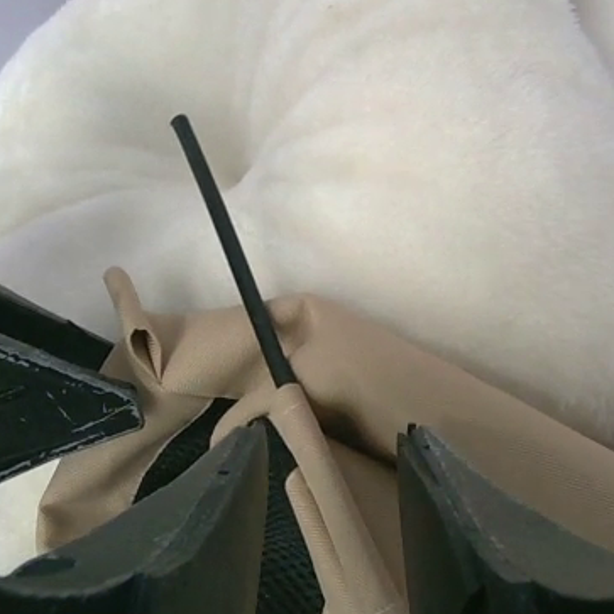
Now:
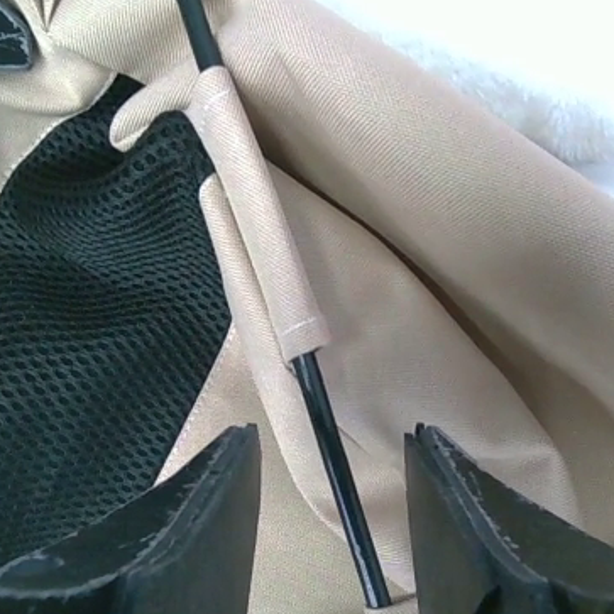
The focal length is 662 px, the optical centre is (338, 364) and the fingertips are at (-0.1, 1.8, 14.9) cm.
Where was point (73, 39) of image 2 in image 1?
[180, 383]
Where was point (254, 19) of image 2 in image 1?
[324, 341]
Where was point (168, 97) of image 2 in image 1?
[255, 408]
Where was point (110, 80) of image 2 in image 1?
[209, 404]
